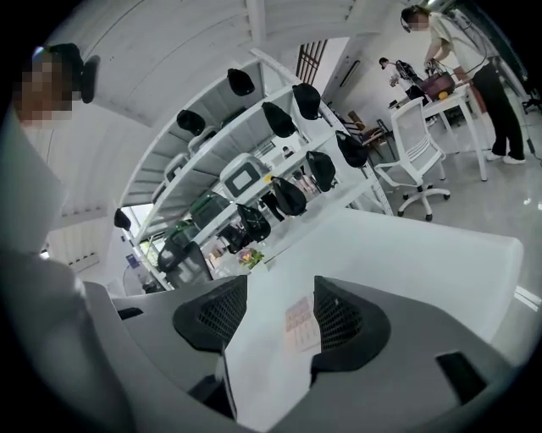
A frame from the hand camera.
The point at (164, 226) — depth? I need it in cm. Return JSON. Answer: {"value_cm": 117.5}
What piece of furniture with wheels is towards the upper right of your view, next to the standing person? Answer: A white office chair
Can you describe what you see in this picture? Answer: A gripper is open over a white table in a bright room, with a white shelving unit hung with black items behind it and people standing nearby.
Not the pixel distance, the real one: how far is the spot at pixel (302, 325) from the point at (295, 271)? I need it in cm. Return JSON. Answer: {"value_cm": 21.2}
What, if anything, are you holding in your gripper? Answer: My gripper isn't holding anything; its jaws are open above a white surface.
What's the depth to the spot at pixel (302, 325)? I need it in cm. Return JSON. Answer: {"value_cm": 21.8}
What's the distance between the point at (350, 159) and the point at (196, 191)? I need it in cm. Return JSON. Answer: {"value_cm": 137.0}
